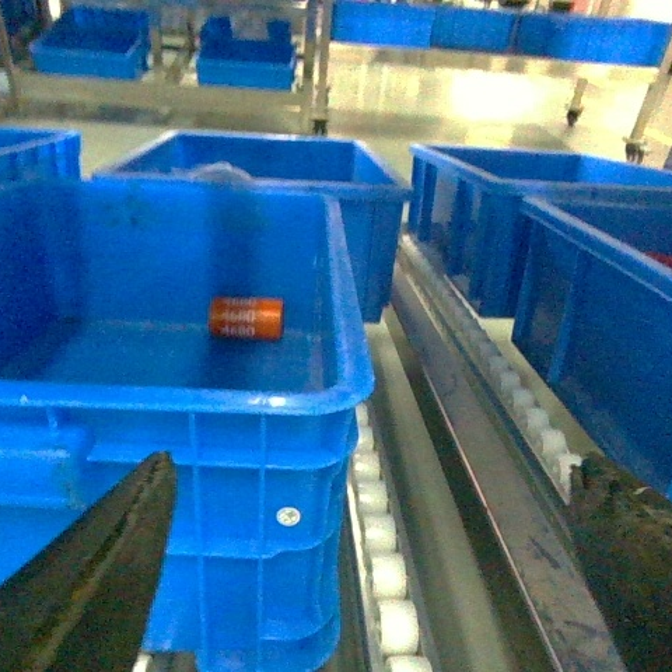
Query: If you cropped rows off the top of the photo one at a time, which of the orange cap at (237, 315) or the blue block at (469, 189) would disappear first?
Result: The blue block.
Query: With col = int(2 * x / width), which index would the blue block at (469, 189) get, column 0 or column 1?
Result: Column 1.
Query: To narrow the gap between the blue block at (469, 189) and the orange cap at (237, 315) by nudging only the orange cap at (237, 315), which side of the orange cap at (237, 315) do you touch, right or left, in the camera's view?
Result: Left.
